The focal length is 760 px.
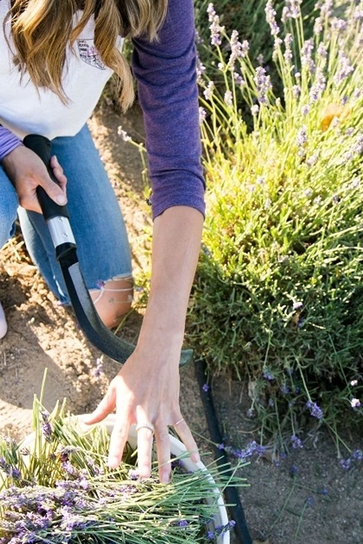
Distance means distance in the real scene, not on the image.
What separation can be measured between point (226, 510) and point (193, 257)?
0.73 metres

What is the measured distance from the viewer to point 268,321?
2.05 m

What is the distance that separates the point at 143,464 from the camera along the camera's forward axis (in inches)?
54.1

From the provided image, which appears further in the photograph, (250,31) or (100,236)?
(250,31)

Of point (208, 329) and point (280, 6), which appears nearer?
point (208, 329)

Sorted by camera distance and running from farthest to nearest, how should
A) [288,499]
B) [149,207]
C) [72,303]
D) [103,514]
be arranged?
[149,207]
[288,499]
[72,303]
[103,514]

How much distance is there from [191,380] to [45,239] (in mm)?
570

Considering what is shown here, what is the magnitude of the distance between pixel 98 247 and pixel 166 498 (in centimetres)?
89

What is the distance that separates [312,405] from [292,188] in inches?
23.3

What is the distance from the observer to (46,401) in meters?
2.03

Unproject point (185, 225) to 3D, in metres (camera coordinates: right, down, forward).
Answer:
(0.01, -0.10, 1.70)

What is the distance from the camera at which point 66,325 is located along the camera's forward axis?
7.16 feet

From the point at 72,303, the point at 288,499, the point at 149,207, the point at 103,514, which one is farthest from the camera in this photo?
the point at 149,207

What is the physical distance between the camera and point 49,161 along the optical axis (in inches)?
73.6

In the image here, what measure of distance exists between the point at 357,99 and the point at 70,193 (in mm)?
866

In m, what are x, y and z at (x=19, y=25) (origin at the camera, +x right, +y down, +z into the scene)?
(-0.33, -0.50, 1.57)

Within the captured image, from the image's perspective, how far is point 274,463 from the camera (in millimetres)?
2073

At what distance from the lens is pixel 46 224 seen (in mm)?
1821

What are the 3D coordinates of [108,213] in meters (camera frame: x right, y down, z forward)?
(-0.20, -0.16, 2.15)

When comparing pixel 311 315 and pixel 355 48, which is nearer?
pixel 311 315

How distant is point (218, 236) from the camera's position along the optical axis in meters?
2.14

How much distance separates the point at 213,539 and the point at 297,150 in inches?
44.8

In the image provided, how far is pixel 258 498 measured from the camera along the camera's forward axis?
2.01m
